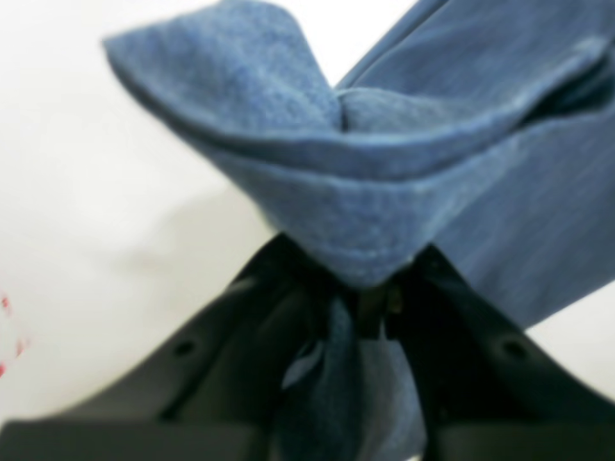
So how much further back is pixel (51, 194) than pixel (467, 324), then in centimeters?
About 21.4 cm.

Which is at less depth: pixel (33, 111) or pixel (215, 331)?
Pixel (215, 331).

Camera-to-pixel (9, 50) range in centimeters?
About 27.6 cm.

